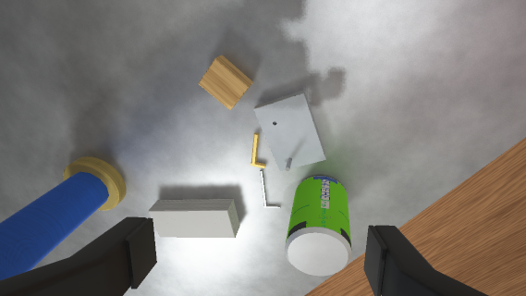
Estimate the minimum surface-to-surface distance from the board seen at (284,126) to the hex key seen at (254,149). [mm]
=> 10 mm
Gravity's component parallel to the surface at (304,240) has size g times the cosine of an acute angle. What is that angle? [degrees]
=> 90°
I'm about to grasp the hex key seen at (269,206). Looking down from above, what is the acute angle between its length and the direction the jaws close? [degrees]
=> 85°
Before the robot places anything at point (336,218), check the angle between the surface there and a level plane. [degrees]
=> 90°
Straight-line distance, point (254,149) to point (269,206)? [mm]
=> 97 mm
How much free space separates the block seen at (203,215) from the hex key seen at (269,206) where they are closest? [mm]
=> 46 mm
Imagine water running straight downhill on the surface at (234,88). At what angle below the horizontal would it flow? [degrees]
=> 0°
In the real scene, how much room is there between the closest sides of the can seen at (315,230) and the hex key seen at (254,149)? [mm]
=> 53 mm
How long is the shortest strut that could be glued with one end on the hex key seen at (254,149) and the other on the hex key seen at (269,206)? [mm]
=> 4 mm
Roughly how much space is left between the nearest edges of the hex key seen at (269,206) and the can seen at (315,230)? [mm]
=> 26 mm
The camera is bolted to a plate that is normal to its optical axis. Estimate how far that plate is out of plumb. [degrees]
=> 61°
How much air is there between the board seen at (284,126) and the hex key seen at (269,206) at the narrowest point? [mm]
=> 27 mm
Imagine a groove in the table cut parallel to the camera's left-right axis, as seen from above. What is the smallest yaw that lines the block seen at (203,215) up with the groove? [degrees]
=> 9°
